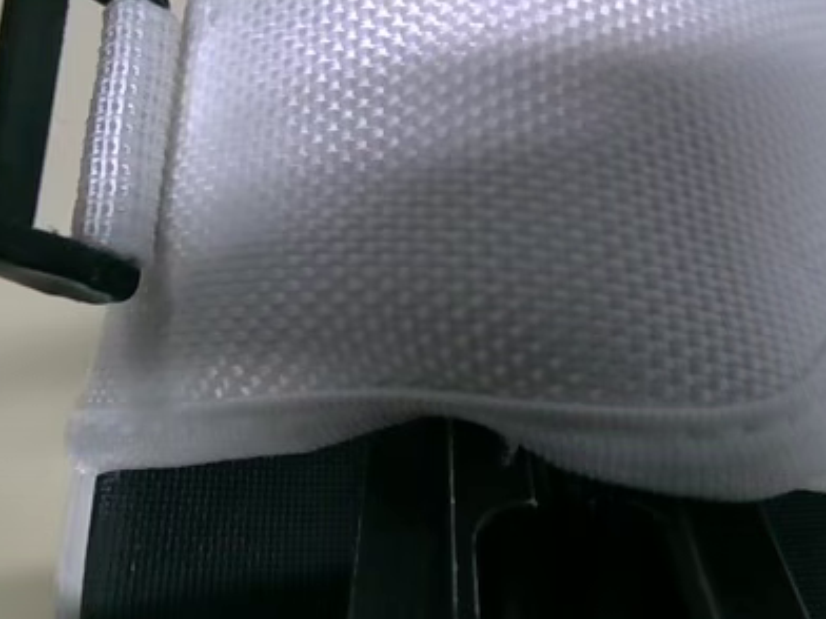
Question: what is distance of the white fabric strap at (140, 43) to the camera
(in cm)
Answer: 6.9 centimeters

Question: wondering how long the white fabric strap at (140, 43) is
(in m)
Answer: 0.022 meters

